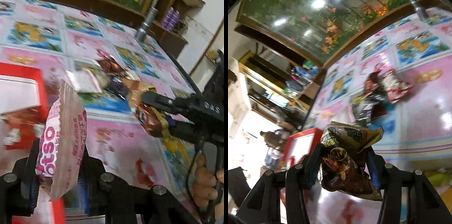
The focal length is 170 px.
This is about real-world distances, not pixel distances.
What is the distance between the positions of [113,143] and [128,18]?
1.486 metres

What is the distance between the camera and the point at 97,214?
0.228 ft

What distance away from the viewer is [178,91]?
0.504 metres

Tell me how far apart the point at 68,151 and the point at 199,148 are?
0.210 metres

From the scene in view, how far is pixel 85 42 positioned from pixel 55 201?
1.284 ft

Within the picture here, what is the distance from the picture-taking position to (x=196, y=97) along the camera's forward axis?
187 mm

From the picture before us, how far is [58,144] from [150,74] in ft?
1.436

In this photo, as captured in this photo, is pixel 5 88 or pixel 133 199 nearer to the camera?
pixel 133 199

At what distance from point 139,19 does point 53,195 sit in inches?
66.67

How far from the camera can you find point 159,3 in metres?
1.529

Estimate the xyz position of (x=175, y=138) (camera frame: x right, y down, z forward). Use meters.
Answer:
(0.133, 0.053, 0.339)

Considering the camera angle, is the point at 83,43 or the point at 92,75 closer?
the point at 92,75

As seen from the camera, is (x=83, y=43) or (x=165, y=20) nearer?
(x=83, y=43)

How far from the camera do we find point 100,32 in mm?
530

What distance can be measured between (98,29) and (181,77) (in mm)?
346

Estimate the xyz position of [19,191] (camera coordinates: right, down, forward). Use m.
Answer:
(-0.040, 0.038, 0.067)

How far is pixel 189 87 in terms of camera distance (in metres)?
0.592

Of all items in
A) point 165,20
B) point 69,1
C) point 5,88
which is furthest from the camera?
point 165,20

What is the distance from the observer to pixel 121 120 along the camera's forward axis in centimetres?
29.1

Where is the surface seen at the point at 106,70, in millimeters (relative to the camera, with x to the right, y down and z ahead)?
(-9, -84, 349)

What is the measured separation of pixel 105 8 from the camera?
4.222 ft

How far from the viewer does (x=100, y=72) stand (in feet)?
1.177

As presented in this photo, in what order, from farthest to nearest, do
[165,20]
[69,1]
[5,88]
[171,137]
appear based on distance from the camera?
1. [165,20]
2. [69,1]
3. [171,137]
4. [5,88]
